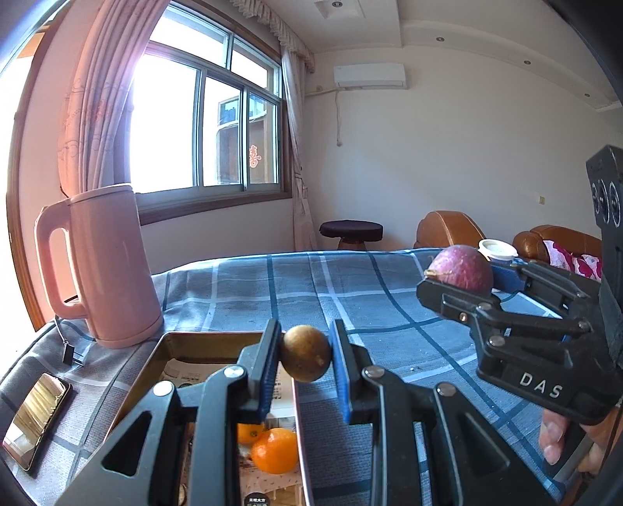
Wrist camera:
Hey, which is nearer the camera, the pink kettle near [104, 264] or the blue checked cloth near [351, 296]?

The pink kettle.

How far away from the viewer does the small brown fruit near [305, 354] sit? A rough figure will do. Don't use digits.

Ten centimetres.

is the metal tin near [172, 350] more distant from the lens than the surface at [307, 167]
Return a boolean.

False

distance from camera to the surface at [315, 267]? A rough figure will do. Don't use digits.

Forty-five centimetres.

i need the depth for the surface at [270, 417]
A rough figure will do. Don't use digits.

Nineteen centimetres.

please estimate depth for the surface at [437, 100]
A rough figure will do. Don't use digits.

One hundred seventy-eight centimetres.

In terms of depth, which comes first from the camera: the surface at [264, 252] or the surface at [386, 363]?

The surface at [386, 363].

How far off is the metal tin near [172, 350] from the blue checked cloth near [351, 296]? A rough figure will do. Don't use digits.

Thirty centimetres.

